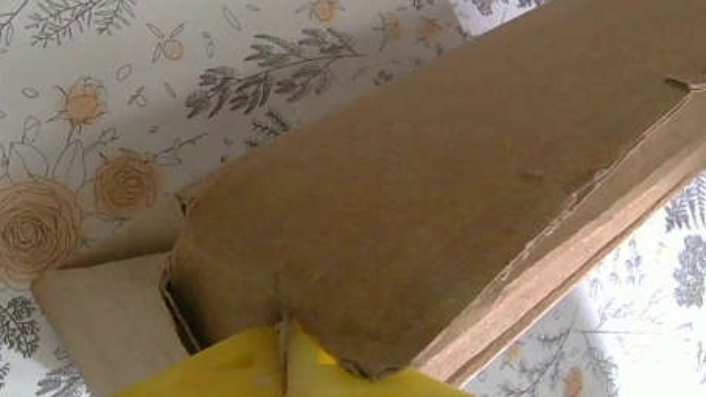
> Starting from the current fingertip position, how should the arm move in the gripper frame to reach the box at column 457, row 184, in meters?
0.030 to the right, 0.019 up and 0.021 forward
